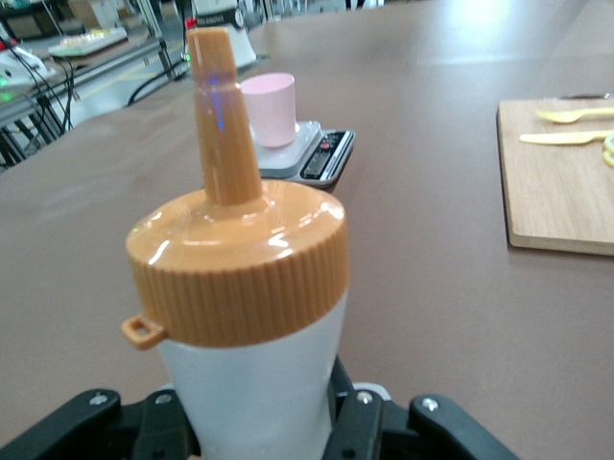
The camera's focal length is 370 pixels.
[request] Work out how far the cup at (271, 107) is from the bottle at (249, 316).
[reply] 18in
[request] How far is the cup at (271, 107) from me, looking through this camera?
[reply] 19in
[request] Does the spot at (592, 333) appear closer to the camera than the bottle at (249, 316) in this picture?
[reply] no
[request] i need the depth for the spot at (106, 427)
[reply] 4in
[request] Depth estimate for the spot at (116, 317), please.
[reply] 15in
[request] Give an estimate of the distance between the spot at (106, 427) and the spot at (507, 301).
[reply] 12in
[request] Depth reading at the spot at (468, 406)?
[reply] 10in
